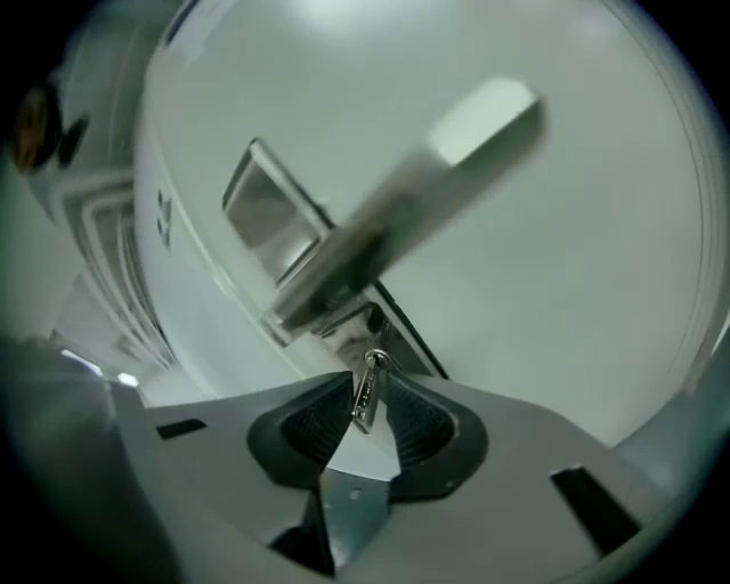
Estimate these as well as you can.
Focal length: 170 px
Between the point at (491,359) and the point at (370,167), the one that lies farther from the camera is the point at (491,359).
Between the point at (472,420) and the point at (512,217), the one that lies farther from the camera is the point at (512,217).
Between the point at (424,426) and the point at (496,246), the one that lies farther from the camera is the point at (496,246).
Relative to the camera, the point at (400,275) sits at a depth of 128mm.
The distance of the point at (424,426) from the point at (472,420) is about 28mm.
